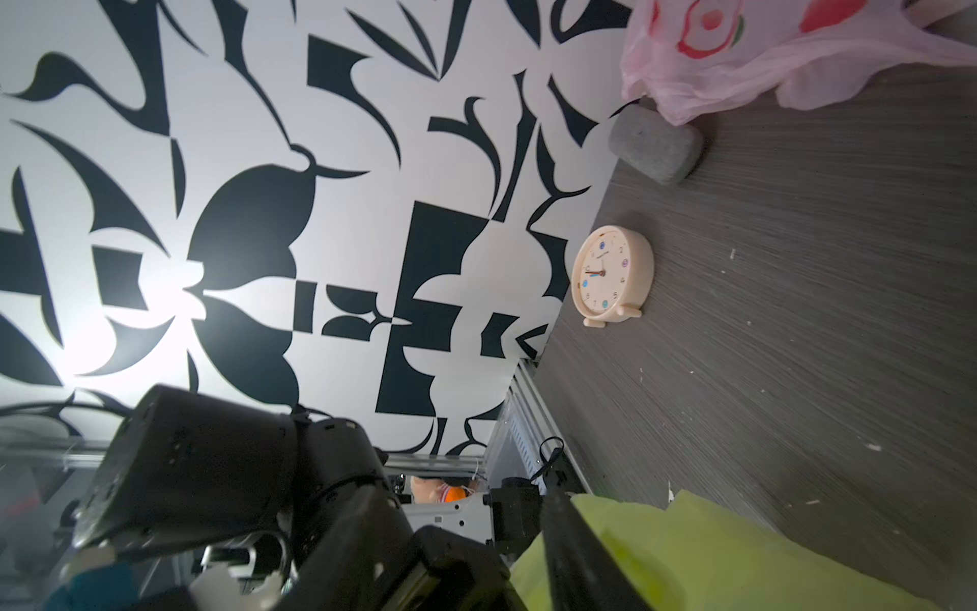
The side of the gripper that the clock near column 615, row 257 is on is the right.
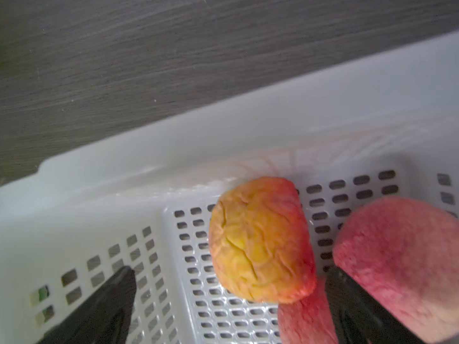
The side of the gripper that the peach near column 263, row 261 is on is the right.
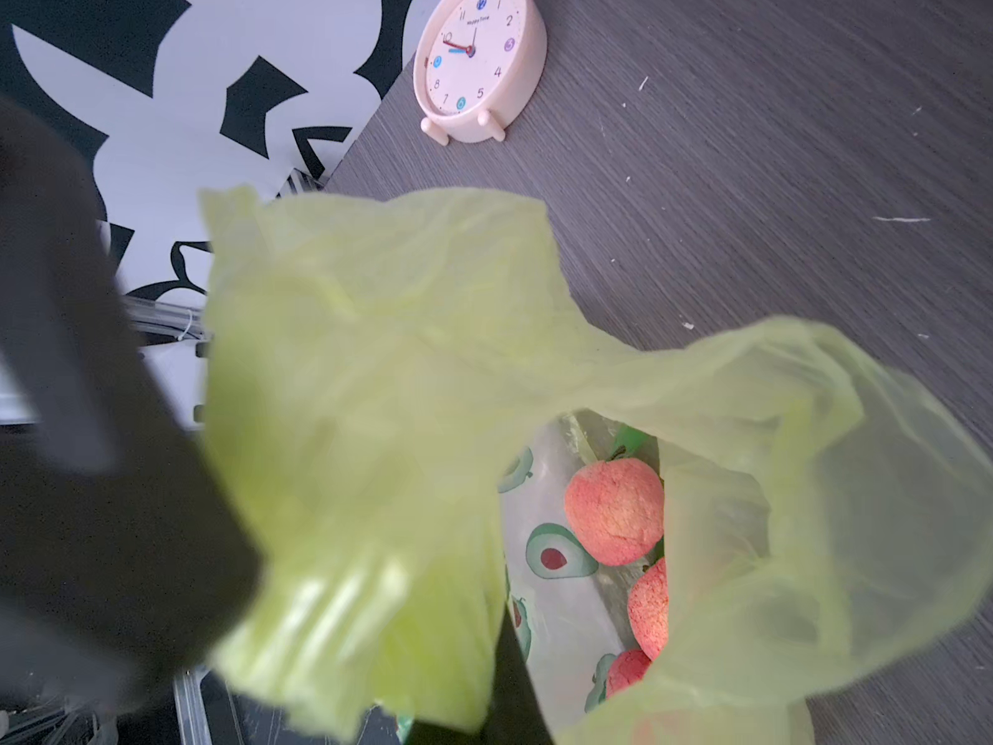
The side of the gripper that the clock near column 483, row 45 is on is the left.
